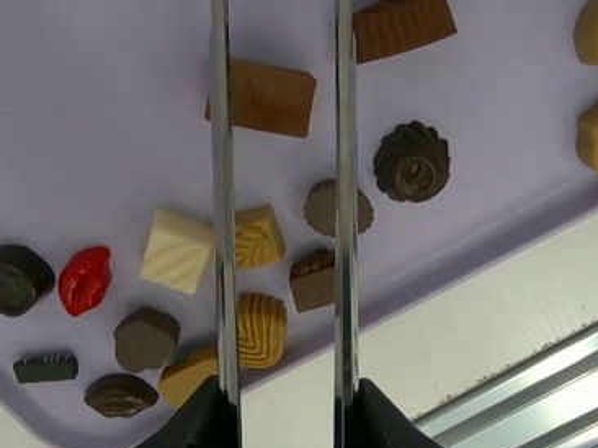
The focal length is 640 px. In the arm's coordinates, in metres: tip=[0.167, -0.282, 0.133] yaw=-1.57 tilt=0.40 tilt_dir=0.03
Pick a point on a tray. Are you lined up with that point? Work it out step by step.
Tray: pixel (0, 77)
Going straight down, the gripper lands at: (294, 226)
Offset right in the picture ≈ -0.105 m
Offset up in the picture ≈ 0.056 m
Picture right, in the arm's axes = (cos(yaw), sin(yaw)) = (cos(-1.57), sin(-1.57)) = (0.001, -1.000)
Picture up, in the arm's axes = (-sin(yaw), cos(yaw)) = (1.000, 0.001)
Move = offset right × picture right + offset up × picture up = -0.105 × (0.001, -1.000) + 0.056 × (1.000, 0.001) = (0.056, 0.105) m
New position = tip + move = (0.167, -0.282) + (0.056, 0.105) = (0.223, -0.177) m
Distance to move = √(0.056² + 0.105²) = 0.119 m
Lined up (within 0.02 m)? 0.119 ≥ 0.02, so no
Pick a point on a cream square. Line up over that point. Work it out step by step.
Cream square: pixel (178, 252)
Going straight down, the gripper lands at: (294, 226)
Offset right in the picture ≈ -0.044 m
Offset up in the picture ≈ -0.006 m
Picture right, in the arm's axes = (cos(yaw), sin(yaw)) = (cos(-1.57), sin(-1.57)) = (0.001, -1.000)
Picture up, in the arm's axes = (-sin(yaw), cos(yaw)) = (1.000, 0.001)
Move = offset right × picture right + offset up × picture up = -0.044 × (0.001, -1.000) + (-0.006) × (1.000, 0.001) = (-0.006, 0.044) m
New position = tip + move = (0.167, -0.282) + (-0.006, 0.044) = (0.161, -0.238) m
Distance to move = √((-0.006)² + 0.044²) = 0.044 m
Already lined up (within 0.02 m)? 0.044 ≥ 0.02, so no
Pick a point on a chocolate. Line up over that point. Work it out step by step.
Chocolate: pixel (410, 162)
Going straight down, the gripper lands at: (294, 226)
Offset right in the picture ≈ 0.042 m
Offset up in the picture ≈ 0.030 m
Picture right, in the arm's axes = (cos(yaw), sin(yaw)) = (cos(-1.57), sin(-1.57)) = (0.001, -1.000)
Picture up, in the arm's axes = (-sin(yaw), cos(yaw)) = (1.000, 0.001)
Move = offset right × picture right + offset up × picture up = 0.042 × (0.001, -1.000) + 0.030 × (1.000, 0.001) = (0.030, -0.042) m
New position = tip + move = (0.167, -0.282) + (0.030, -0.042) = (0.197, -0.324) m
Distance to move = √(0.030² + (-0.042)²) = 0.052 m
Already lined up (within 0.02 m)? 0.052 ≥ 0.02, so no
